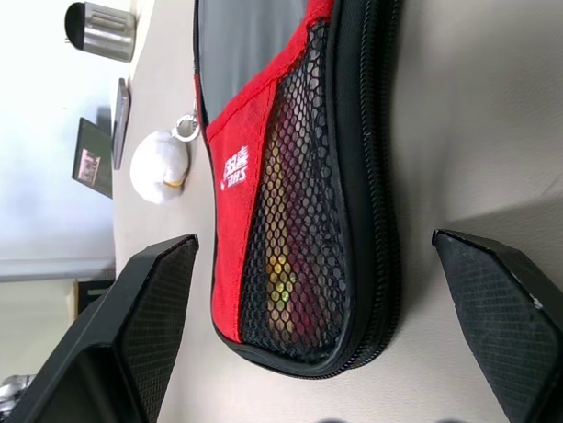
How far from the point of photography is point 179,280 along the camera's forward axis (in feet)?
0.28

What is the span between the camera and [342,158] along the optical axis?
0.344 feet

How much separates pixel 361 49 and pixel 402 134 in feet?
0.09

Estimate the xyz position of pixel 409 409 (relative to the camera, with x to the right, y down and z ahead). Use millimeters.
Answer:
(39, 60, 110)

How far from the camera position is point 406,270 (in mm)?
112

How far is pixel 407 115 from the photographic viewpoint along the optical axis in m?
0.11

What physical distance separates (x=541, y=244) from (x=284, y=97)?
0.298ft

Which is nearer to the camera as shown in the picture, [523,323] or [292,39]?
[523,323]

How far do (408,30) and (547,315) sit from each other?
8.7cm

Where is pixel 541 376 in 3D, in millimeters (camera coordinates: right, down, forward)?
(45, 29, 63)

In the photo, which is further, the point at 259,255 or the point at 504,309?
the point at 259,255

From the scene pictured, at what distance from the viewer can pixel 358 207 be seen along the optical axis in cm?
10.4

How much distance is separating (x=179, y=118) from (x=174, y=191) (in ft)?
0.22

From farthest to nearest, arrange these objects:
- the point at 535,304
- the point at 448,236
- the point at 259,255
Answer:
the point at 259,255 → the point at 448,236 → the point at 535,304

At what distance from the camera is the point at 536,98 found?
3.28 inches

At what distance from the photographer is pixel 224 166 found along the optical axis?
0.594ft

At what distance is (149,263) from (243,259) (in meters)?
0.09

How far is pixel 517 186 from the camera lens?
0.292 feet

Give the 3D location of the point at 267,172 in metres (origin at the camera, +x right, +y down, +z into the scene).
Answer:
(-0.006, -0.016, 0.145)

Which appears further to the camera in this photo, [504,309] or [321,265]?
[321,265]

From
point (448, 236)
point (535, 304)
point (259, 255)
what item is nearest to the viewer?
point (535, 304)

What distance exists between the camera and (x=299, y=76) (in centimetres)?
11.9

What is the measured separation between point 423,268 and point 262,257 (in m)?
0.06
